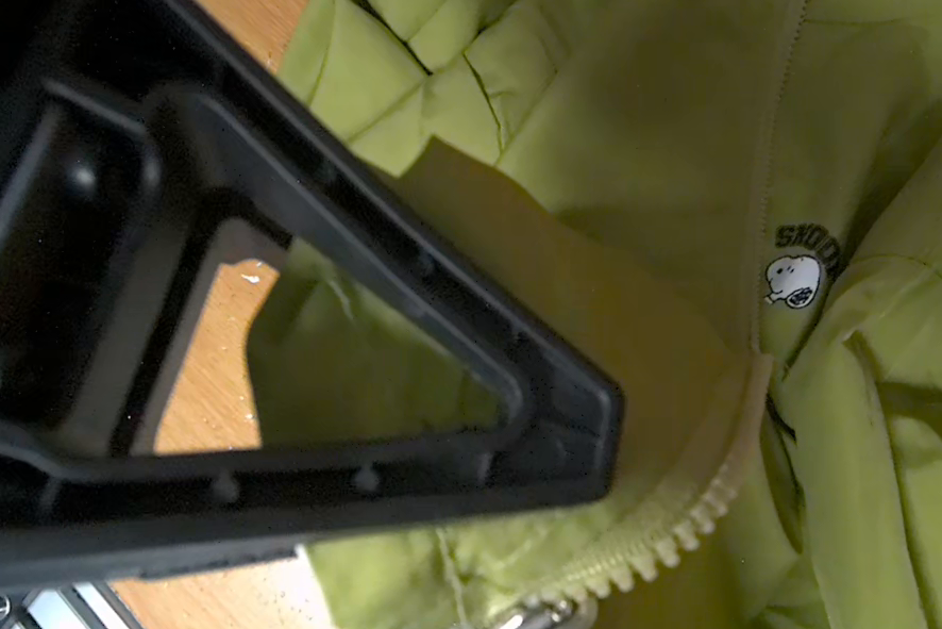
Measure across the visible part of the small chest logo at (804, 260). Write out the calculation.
Actual span ≈ 4.0 cm
Opposite edges: (795, 309), (812, 224)
Span in the image = √((812 - 795)² + (309 - 224)²) = 87 px
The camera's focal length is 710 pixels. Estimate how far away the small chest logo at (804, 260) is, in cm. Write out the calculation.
Distance from the camera = focal length × actual span / span in the image = 710 × 4.0 / 87 = 32.6 cm
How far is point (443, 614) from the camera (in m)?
0.099
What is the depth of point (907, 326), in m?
0.327
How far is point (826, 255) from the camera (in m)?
0.337
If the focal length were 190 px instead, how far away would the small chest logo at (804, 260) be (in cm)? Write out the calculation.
Distance from the camera = focal length × actual span / span in the image = 190 × 4.0 / 87 = 8.7 cm
